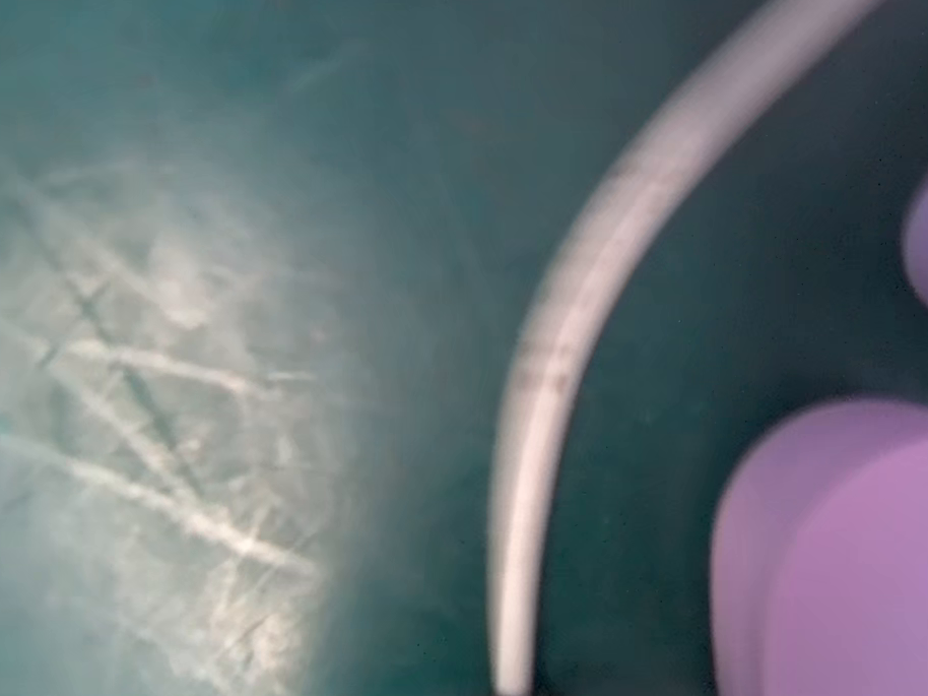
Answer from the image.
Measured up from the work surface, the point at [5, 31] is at 0.0 centimeters.
